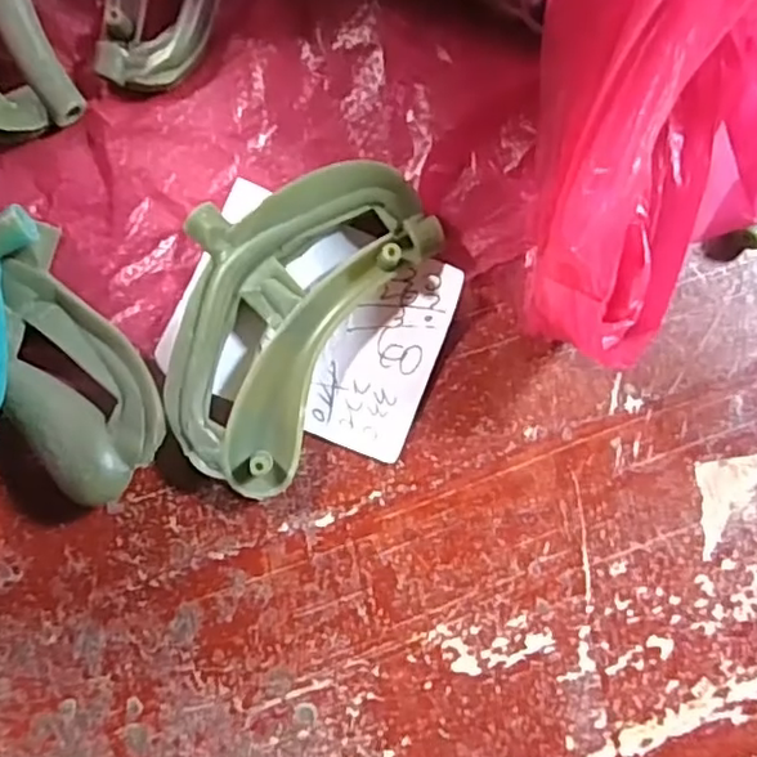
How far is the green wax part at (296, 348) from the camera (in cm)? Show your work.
Opposite edges: (383, 164), (192, 466)
Real size ≈ 6.7 cm
Apparent size = √((383 - 192)² + (466 - 164)²) = 357 px
Focal length ≈ 740 px
Distance from the camera = focal length × real size / apparent size = 740 × 6.7 / 357 = 13.9 cm
